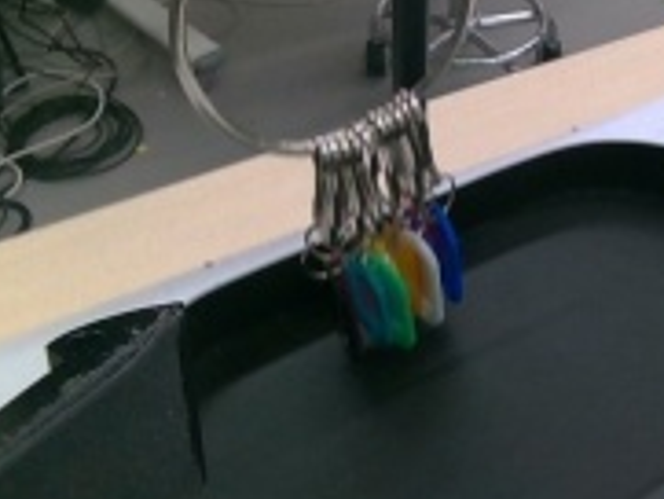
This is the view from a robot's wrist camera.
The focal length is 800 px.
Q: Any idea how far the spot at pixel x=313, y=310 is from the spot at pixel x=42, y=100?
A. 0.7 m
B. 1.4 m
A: B.
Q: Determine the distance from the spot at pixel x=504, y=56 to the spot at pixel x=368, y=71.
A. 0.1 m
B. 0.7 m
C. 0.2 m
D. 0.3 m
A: D.
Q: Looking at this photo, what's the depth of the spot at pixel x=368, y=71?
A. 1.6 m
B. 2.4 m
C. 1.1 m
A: A.
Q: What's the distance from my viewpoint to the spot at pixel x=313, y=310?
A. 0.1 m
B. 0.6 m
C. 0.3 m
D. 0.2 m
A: C.
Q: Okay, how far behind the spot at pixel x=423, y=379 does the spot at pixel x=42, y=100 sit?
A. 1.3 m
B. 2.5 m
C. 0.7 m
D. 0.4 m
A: A.
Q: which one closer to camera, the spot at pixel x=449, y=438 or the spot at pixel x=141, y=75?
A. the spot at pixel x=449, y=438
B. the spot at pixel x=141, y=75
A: A.
